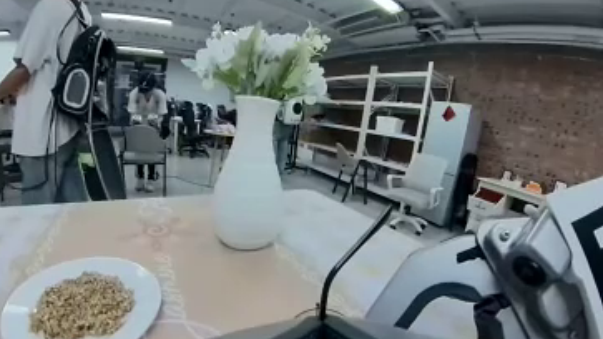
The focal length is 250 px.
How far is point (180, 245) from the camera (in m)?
0.315
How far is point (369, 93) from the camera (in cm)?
377.8
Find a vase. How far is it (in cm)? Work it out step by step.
Position in the image: (248, 193)
Edges: (248, 97), (248, 250)
Size in the image = 250 - 97 = 153 px
Real size ~ 19.8 cm
Distance = focal length * real size / size in the image = 250 * 19.8 / 153 = 32.4 cm
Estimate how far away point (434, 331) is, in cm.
22.8
